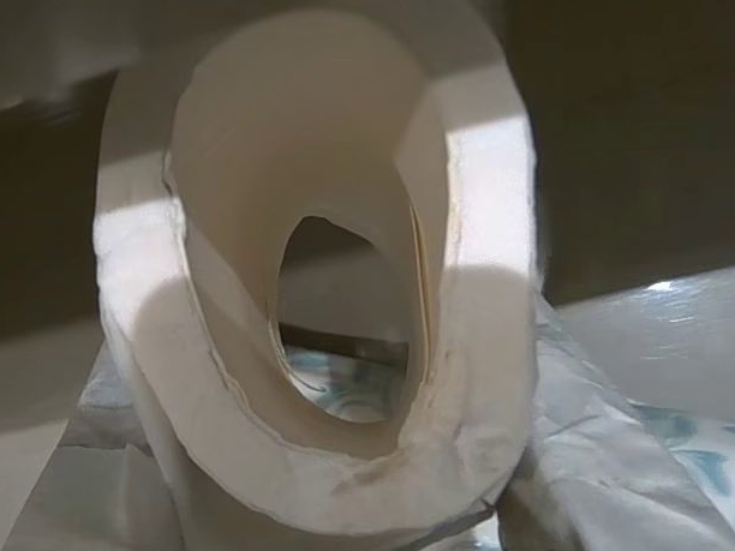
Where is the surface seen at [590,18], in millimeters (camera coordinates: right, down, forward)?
(72, -84, 274)

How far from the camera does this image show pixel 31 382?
0.881 ft

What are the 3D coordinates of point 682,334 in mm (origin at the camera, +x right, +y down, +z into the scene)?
(97, 19, 258)

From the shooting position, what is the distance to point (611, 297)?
262mm

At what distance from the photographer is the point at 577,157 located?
0.883 feet

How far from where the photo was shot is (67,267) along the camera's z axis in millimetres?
272

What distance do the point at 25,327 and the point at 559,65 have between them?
20.6 centimetres

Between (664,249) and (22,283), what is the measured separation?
0.722ft

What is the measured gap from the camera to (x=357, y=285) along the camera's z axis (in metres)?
0.263

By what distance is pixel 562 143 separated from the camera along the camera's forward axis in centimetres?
27.0

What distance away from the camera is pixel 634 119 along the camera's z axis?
0.269 metres

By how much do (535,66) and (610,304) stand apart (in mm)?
82

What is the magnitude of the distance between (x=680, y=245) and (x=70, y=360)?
0.208 m

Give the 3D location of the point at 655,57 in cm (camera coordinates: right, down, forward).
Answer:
(9.1, -7.0, 27.0)

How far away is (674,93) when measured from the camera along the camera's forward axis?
268 millimetres

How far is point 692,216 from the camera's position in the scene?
0.863ft

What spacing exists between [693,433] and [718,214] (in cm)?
9.2
